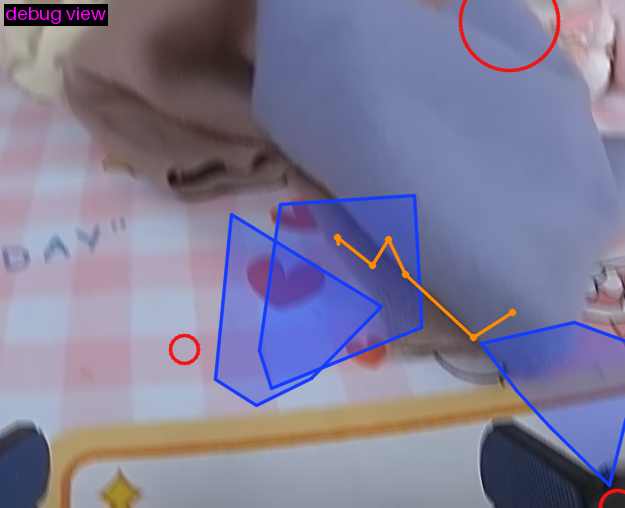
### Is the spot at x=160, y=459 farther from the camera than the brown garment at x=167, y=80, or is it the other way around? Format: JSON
{"result": "brown garment at x=167, y=80"}

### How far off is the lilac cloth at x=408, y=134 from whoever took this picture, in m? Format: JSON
{"result_m": 0.260}

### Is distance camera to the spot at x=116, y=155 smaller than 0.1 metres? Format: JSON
{"result": false}

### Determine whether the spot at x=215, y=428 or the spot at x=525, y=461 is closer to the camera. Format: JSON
{"result": "spot at x=525, y=461"}

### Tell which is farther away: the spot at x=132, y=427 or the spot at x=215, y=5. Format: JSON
{"result": "spot at x=215, y=5"}

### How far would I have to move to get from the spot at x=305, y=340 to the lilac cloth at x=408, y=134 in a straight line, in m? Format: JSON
{"result_m": 0.091}

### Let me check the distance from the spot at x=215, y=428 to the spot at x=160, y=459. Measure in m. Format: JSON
{"result_m": 0.023}

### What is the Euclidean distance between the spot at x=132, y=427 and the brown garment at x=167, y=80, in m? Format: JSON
{"result_m": 0.170}

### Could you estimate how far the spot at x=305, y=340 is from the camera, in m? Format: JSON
{"result_m": 0.265}

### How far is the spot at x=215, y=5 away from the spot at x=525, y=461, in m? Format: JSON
{"result_m": 0.241}

